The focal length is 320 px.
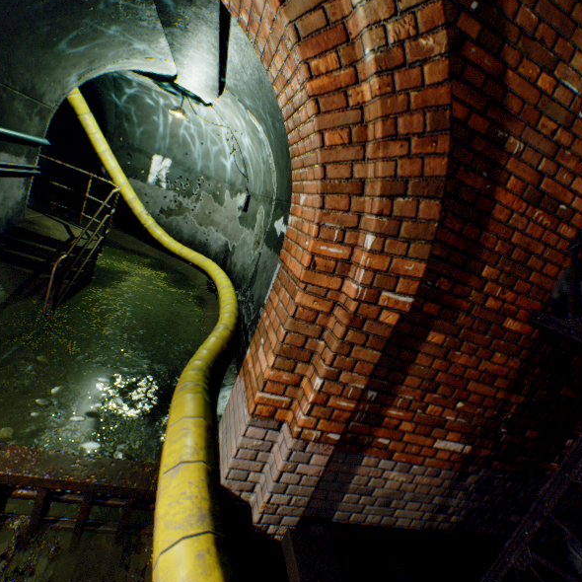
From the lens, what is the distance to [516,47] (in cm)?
175

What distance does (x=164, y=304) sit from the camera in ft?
24.8

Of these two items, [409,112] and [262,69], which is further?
[262,69]

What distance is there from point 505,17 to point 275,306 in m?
2.13

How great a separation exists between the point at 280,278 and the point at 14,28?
4.69 meters

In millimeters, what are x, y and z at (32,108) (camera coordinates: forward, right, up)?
(5045, -4225, 2983)

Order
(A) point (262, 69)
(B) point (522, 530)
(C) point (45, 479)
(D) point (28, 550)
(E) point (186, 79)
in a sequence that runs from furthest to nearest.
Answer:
1. (E) point (186, 79)
2. (A) point (262, 69)
3. (D) point (28, 550)
4. (C) point (45, 479)
5. (B) point (522, 530)

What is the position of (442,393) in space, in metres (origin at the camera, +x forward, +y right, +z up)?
(2.42, 1.15, -0.77)

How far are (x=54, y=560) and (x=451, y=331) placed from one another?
3.41 meters

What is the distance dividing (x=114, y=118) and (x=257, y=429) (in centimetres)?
1085

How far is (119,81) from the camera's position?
843 centimetres

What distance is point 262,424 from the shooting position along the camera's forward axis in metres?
2.22

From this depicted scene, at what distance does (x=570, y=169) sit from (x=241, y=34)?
374cm

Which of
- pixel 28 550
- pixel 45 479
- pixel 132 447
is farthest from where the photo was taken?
pixel 132 447

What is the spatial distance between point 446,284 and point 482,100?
1.09 meters

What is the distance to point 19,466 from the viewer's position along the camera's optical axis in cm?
219

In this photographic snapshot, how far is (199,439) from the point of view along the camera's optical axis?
98.6 inches

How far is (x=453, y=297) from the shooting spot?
2.17m

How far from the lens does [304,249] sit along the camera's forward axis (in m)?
1.98

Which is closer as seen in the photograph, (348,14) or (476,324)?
(348,14)

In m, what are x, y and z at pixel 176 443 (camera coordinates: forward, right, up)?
(2.47, -0.90, -1.19)

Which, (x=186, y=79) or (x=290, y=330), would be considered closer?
(x=290, y=330)

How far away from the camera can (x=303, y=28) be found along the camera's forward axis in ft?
5.00
